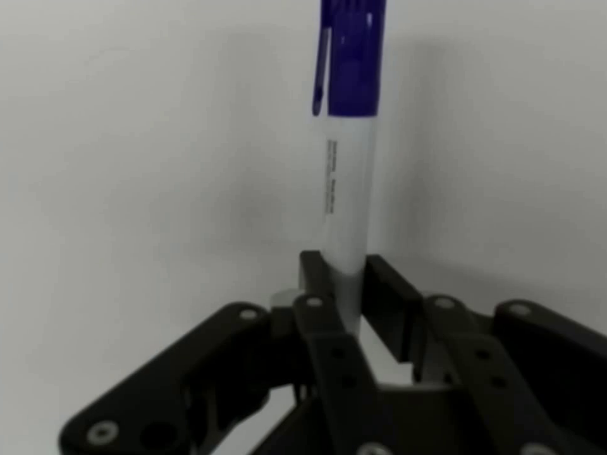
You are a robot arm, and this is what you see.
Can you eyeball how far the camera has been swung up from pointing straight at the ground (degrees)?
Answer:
around 19 deg
